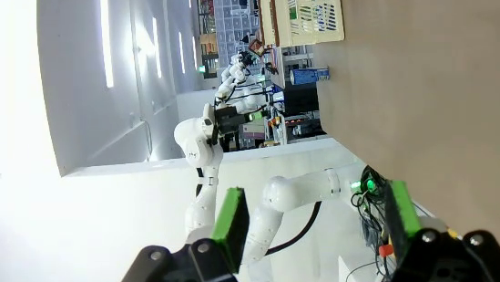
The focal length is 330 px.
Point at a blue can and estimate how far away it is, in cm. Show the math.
Location: (314, 74)
Edges: (291, 77), (329, 73)
Span in the image = √((329 - 291)² + (77 - 73)²) = 38 px
Real span ≈ 12.4 cm
Depth = focal length × real span / span in the image = 330 × 12.4 / 38 = 107.7 cm
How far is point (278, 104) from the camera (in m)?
2.83
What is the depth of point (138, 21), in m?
3.66
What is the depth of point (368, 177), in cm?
101.9
